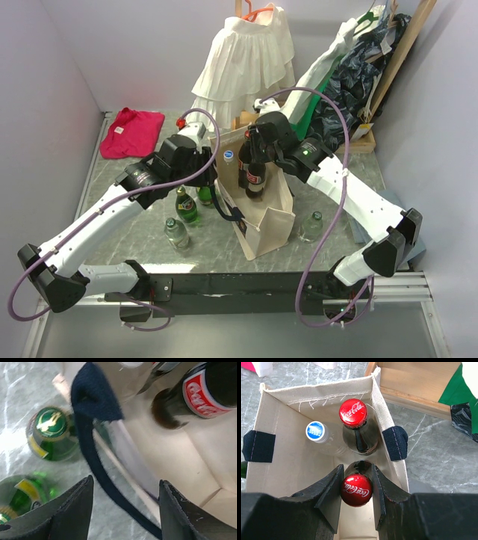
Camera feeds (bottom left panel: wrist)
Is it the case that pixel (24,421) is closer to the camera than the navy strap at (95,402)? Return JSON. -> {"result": false}
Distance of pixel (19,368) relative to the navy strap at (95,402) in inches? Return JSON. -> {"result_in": 11.2}
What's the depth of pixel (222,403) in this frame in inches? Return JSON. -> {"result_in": 8.7}
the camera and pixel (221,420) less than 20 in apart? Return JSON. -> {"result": true}
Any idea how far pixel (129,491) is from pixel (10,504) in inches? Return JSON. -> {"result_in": 8.3}
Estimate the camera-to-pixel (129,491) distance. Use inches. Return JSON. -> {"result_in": 16.1}
